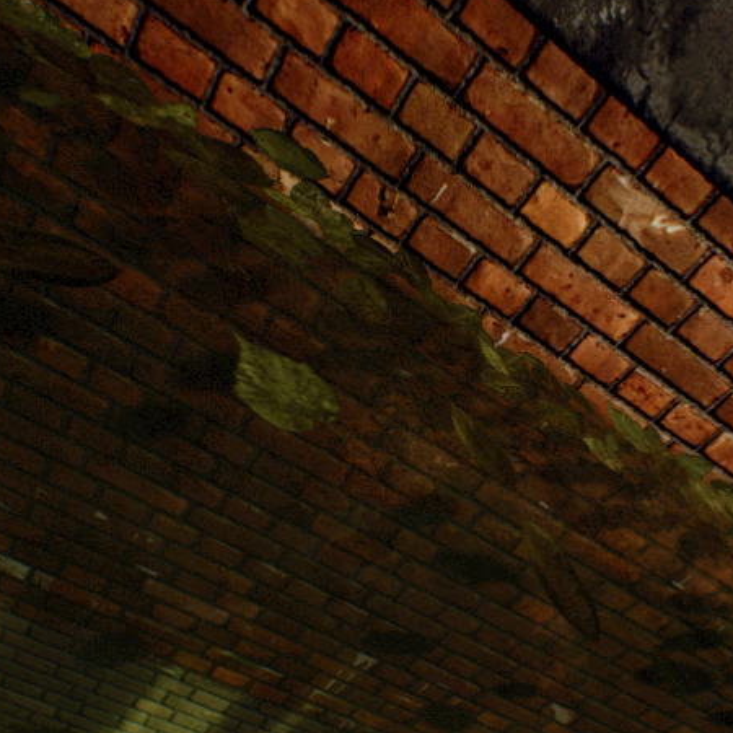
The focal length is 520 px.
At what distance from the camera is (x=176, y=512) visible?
5.37 feet

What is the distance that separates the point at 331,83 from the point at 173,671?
6.84 feet

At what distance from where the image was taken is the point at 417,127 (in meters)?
1.03

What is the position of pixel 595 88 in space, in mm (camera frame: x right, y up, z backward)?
(436, 527, -947)

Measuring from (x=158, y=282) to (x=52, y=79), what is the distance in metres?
0.43

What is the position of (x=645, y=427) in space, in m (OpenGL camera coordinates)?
(0.72, -0.16, -1.26)

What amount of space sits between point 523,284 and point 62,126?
1.01m

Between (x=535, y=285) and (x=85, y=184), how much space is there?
39.3 inches

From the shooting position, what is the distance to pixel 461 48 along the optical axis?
955mm

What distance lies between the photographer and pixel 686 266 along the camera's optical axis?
42.1 inches

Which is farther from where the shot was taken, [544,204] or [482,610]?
[482,610]

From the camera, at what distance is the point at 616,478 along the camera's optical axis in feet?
4.46

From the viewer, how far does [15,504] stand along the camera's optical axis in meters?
1.71

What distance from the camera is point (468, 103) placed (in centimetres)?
100

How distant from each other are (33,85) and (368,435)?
1032mm

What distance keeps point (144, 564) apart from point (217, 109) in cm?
140

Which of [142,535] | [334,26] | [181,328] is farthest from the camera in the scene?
[142,535]

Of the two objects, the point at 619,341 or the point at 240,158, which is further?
the point at 619,341

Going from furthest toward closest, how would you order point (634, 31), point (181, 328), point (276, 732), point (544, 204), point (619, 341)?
point (276, 732), point (181, 328), point (619, 341), point (544, 204), point (634, 31)

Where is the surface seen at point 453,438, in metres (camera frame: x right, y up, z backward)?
(0.24, -0.19, -1.37)

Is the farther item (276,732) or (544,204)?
(276,732)

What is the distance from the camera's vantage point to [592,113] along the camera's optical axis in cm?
97

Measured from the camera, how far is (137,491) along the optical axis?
5.30ft
